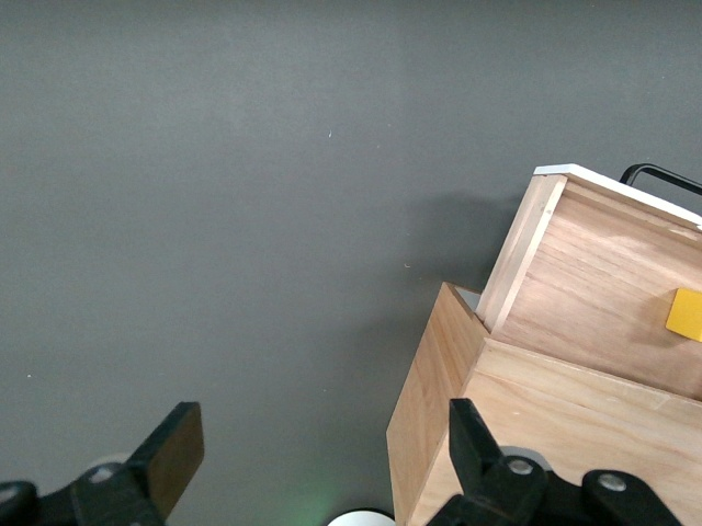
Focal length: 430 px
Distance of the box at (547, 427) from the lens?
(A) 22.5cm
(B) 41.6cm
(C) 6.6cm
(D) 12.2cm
(B)
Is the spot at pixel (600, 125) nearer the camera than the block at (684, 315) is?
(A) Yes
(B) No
(B)
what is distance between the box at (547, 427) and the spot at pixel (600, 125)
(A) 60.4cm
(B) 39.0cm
(B)
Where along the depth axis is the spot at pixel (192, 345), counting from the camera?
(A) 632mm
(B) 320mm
(A)
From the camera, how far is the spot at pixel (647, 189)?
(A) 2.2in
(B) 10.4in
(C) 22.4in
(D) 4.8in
(C)
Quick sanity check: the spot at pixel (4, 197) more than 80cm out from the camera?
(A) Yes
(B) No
(B)
